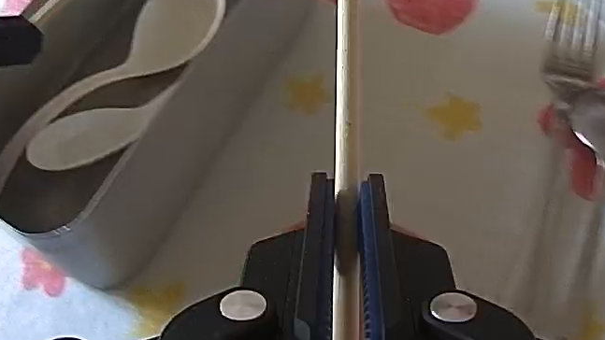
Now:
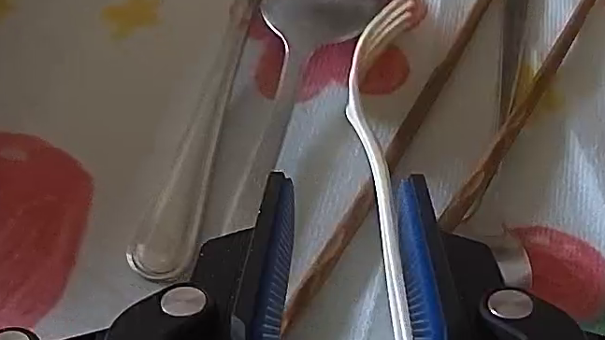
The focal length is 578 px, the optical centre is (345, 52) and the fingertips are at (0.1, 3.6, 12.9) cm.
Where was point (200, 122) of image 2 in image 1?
[540, 216]
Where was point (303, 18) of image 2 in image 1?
[604, 134]
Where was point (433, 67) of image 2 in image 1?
out of view
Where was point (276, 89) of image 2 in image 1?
[592, 192]
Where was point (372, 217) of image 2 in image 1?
out of view
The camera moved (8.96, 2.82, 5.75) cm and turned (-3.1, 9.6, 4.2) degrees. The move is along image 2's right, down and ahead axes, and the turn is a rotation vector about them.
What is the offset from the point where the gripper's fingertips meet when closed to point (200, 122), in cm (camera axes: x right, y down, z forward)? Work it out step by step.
Match in image 1: (540, 216)
Lens distortion: too large to triangulate
Depth by eye ≈ 18.0 cm
Right of the camera = (x − centre x) × depth ÷ focal length = (200 − 345) × 18.0 ÷ 578 = -4.5 cm
Down from the camera = (y − centre y) × depth ÷ focal length = (122 − 52) × 18.0 ÷ 578 = 2.2 cm
From the fingertips = (right, down, depth) − fingertips = (-4.5, 2.2, 18.0) − (0.1, 3.6, 12.9) = (-4.6, -1.4, 5.1) cm
If I closed now, would that point be between the fingertips? no
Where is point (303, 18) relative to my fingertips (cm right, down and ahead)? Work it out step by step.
Match in image 1: (604, 134)
Lens distortion: too large to triangulate
Depth by eye ≈ 20.4 cm
Right of the camera = (x − centre x) × depth ÷ focal length = (303 − 345) × 20.4 ÷ 578 = -1.5 cm
Down from the camera = (y − centre y) × depth ÷ focal length = (18 − 52) × 20.4 ÷ 578 = -1.2 cm
From the fingertips = (right, down, depth) − fingertips = (-1.5, -1.2, 20.4) − (0.1, 3.6, 12.9) = (-1.6, -4.8, 7.5) cm
If I closed now, would that point be between the fingertips? no
